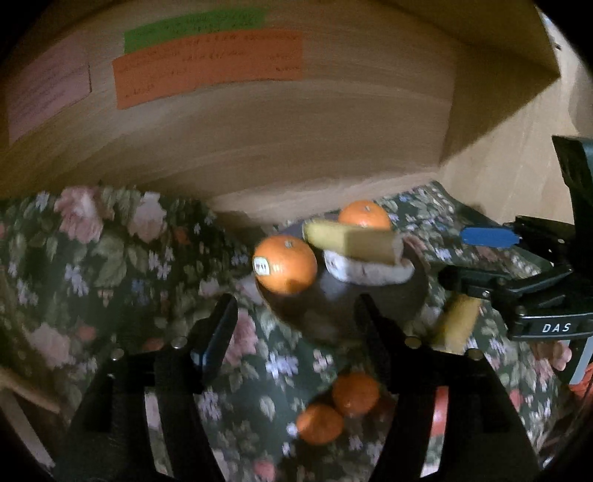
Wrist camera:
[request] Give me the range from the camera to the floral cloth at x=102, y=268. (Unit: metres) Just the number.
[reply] 0.134
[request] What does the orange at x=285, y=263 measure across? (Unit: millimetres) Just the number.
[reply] 60
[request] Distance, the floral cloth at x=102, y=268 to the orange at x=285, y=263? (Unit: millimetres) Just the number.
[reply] 164
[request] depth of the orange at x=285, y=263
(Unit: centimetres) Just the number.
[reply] 20.3
